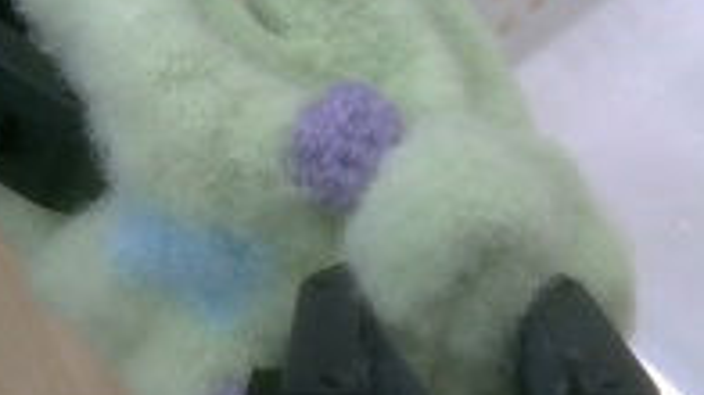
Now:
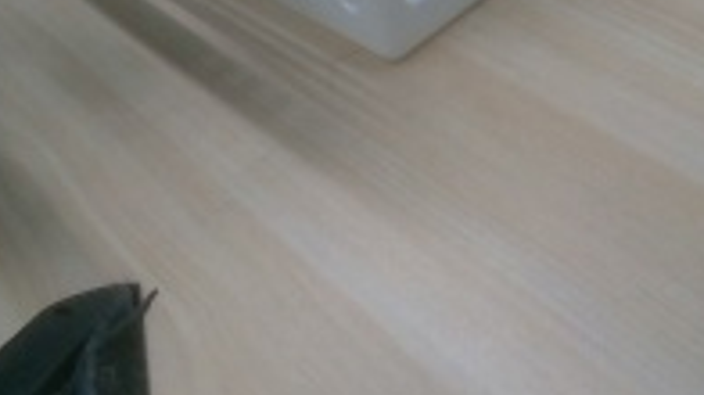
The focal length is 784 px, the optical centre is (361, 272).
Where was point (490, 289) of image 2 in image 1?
out of view
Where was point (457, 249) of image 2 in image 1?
out of view
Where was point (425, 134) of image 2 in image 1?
out of view
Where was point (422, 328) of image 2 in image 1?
out of view
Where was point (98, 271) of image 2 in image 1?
out of view
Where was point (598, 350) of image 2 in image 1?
out of view
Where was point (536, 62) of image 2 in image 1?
out of view
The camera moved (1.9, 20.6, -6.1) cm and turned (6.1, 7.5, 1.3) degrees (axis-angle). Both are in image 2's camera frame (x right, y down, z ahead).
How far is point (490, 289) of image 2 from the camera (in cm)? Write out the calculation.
Match in image 1: out of view, so can't triangulate
Depth by eye ≈ 18.5 cm
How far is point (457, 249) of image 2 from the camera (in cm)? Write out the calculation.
Match in image 1: out of view, so can't triangulate
Depth by eye ≈ 19.4 cm
